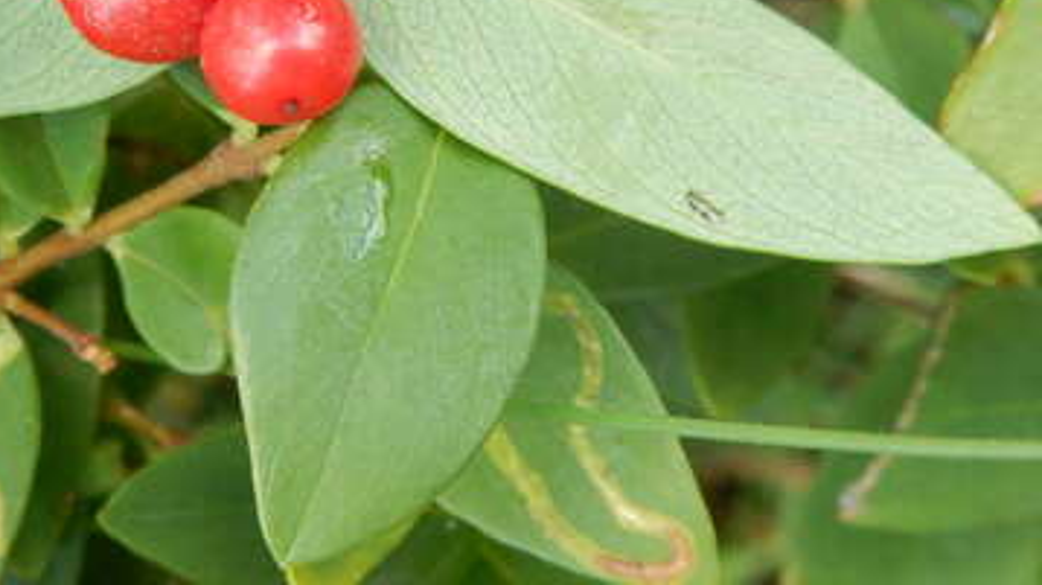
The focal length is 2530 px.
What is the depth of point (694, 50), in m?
0.128
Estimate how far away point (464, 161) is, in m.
0.128
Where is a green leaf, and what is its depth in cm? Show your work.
Location: (379, 324)
Opposite edges: (321, 557), (420, 120)
Size in the image = sqrt((420 - 321)^2 + (557 - 120)^2) = 448 px
Actual size: about 2.2 cm
Depth = focal length * actual size / size in the image = 2530 * 2.2 / 448 = 12.4 cm
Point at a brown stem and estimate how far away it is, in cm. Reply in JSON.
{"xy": [144, 208], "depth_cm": 13.9}
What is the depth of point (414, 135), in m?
0.128
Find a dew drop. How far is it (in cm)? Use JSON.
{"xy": [362, 216], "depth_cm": 12.6}
